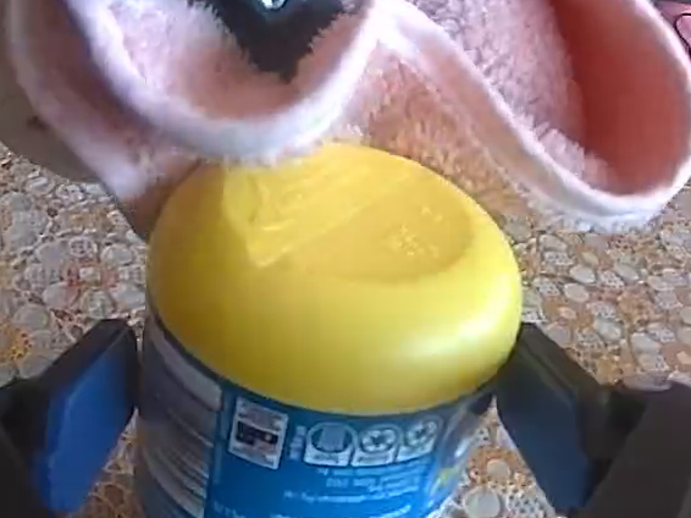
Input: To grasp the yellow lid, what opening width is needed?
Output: Approx. 4.8 cm.
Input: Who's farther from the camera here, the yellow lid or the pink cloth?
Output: The pink cloth.
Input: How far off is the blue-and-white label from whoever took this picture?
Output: Approx. 11.3 cm.
